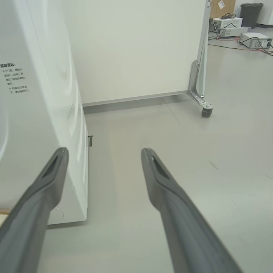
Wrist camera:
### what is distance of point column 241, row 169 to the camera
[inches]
Roughly 28.0 in from the viewpoint.

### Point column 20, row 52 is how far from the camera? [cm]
Its depth is about 21.9 cm.

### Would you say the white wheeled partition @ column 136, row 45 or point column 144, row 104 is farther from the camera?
Probably point column 144, row 104.

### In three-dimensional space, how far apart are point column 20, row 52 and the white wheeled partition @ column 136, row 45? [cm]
Around 69.5 cm, point to point.

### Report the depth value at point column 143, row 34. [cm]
81.6 cm.

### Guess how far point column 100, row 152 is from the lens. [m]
The depth is 0.767 m.

